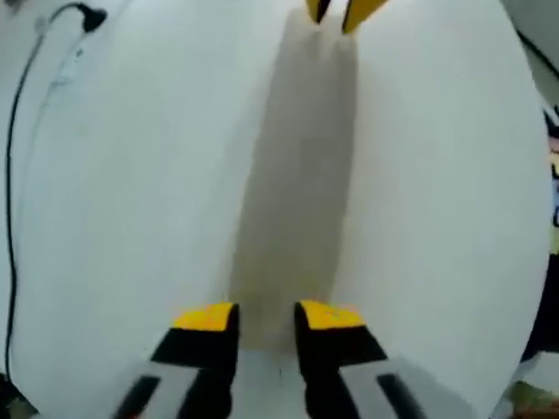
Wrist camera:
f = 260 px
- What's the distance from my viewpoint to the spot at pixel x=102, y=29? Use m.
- approx. 0.184 m
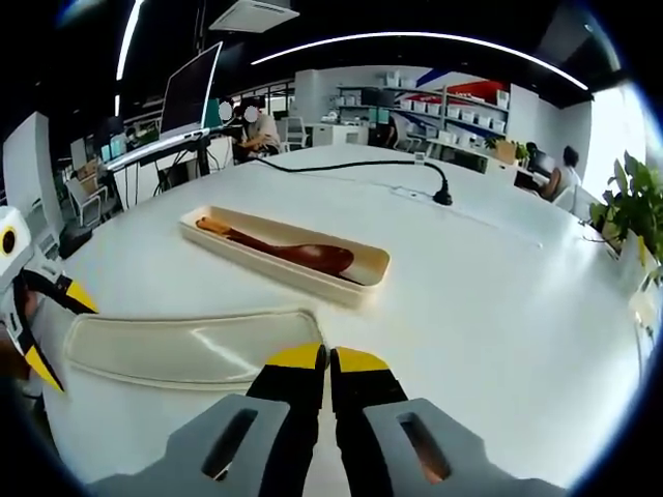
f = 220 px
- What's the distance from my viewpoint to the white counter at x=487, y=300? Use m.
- approx. 0.157 m
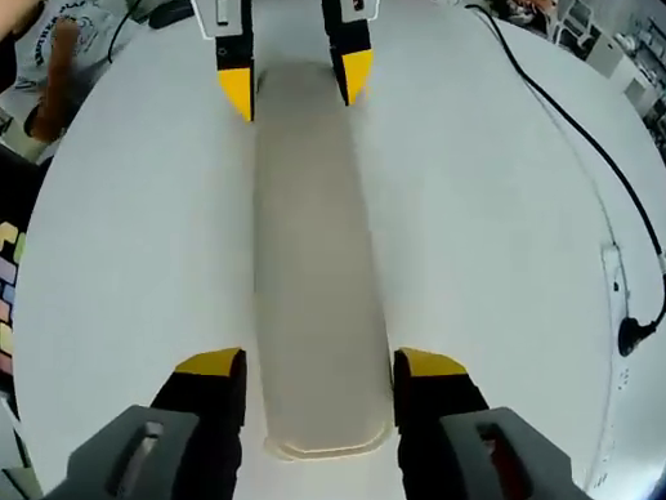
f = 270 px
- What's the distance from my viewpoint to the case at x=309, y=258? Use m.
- approx. 0.113 m
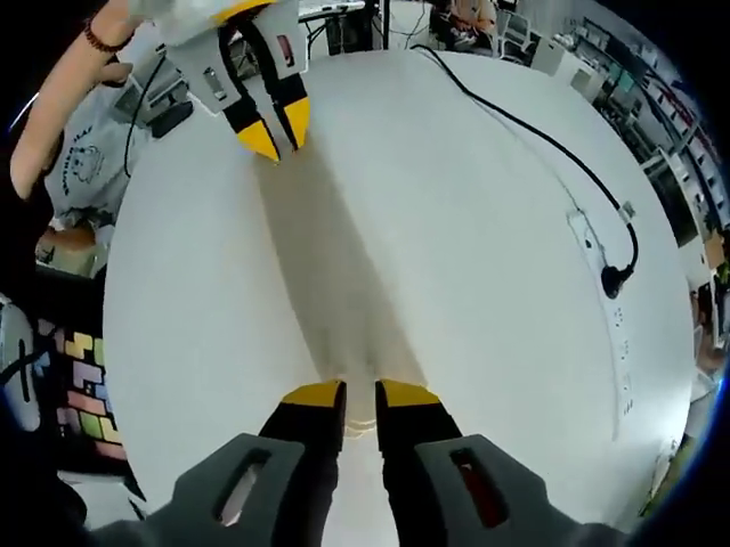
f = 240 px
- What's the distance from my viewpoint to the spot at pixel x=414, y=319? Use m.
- approx. 0.164 m
